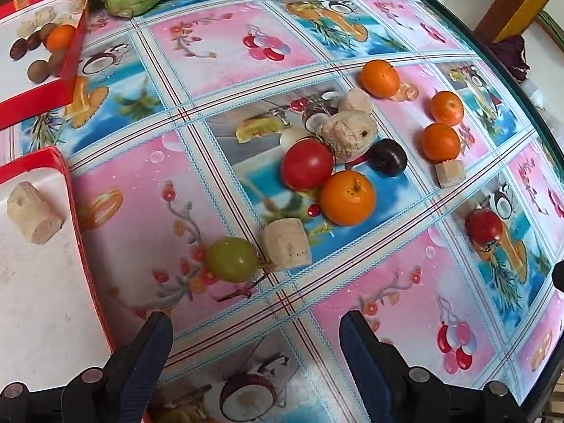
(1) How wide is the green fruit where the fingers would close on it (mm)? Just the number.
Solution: 28
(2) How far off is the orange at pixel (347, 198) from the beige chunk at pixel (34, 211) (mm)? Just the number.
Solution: 189
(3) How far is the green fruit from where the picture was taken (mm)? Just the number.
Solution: 156
